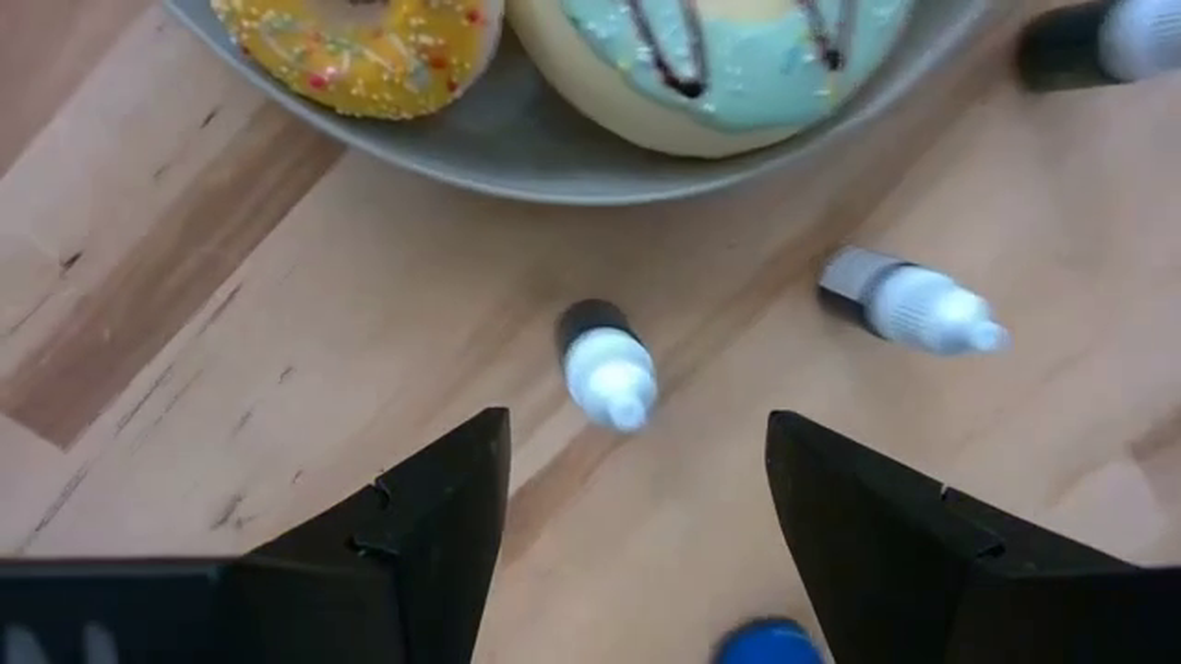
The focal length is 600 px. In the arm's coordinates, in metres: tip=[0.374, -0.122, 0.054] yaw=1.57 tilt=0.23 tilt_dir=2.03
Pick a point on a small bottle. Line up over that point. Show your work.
Small bottle: pixel (609, 366)
Where the gripper would land: (598, 368)
Offset right in the picture ≈ -0.006 m
Offset up in the picture ≈ 0.013 m
Picture right, in the arm's axes = (cos(yaw), sin(yaw)) = (cos(1.57), sin(1.57)) = (0.001, 1.000)
Picture up, in the arm's axes = (-sin(yaw), cos(yaw)) = (-1.000, 0.001)
Move = offset right × picture right + offset up × picture up = -0.006 × (0.001, 1.000) + 0.013 × (-1.000, 0.001) = (-0.013, -0.006) m
Target = tip + move = (0.374, -0.122) + (-0.013, -0.006) = (0.361, -0.128) m
Distance to move = √((-0.013)² + (-0.006)²) = 0.014 m
Already lined up (within 0.02 m)? 0.014 < 0.02, so yes
